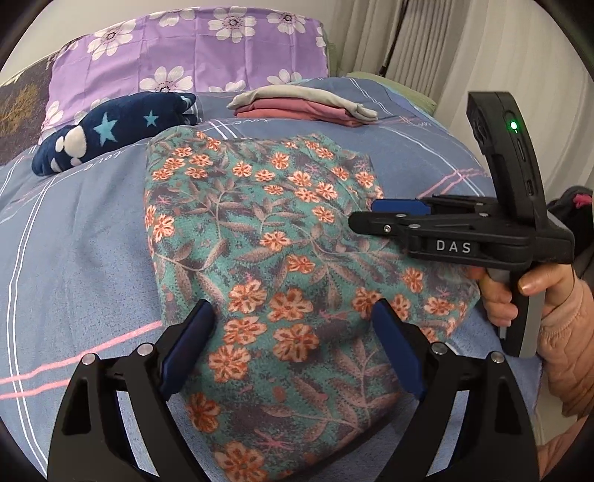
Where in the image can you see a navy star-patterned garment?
(111, 129)

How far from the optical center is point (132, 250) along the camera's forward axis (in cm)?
14.0

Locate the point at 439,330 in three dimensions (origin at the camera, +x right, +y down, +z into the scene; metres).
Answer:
(0.088, 0.054, 0.113)

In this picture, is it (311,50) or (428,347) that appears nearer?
(428,347)

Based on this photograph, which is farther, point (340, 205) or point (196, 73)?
point (196, 73)

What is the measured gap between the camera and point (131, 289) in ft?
0.390

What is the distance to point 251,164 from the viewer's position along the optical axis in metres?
0.206

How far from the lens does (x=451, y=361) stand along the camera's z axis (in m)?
0.059

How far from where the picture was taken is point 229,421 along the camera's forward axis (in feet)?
0.227

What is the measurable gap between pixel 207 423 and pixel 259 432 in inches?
0.87

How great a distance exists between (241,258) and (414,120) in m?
0.780

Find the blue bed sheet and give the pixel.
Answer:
(81,237)

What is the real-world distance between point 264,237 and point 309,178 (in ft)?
0.270

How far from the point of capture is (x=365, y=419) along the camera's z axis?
0.263 ft

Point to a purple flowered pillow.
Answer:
(193,48)

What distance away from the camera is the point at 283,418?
0.075m

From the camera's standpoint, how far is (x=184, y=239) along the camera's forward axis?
12.4 cm

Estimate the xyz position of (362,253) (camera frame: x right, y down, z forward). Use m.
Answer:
(0.044, 0.007, 0.144)

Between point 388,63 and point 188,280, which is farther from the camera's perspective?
point 388,63

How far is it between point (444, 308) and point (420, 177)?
0.216 m
